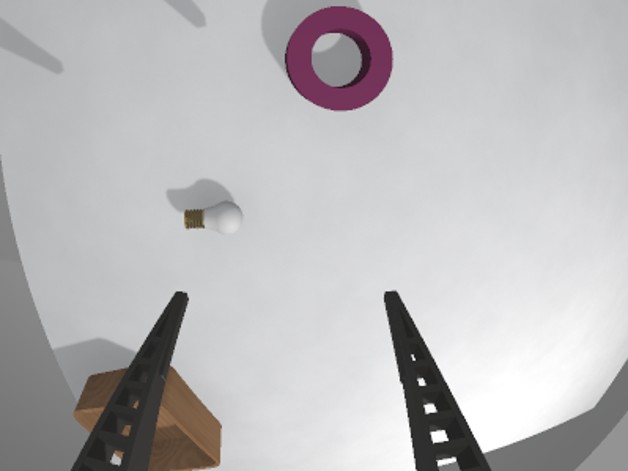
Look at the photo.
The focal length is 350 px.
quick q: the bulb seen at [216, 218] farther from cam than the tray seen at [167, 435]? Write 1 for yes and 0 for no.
0
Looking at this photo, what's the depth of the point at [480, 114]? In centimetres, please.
20.8
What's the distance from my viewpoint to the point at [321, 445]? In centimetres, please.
34.1
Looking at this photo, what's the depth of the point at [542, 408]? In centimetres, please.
41.0
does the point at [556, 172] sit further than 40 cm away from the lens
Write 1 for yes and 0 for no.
0
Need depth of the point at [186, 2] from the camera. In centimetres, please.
15.6
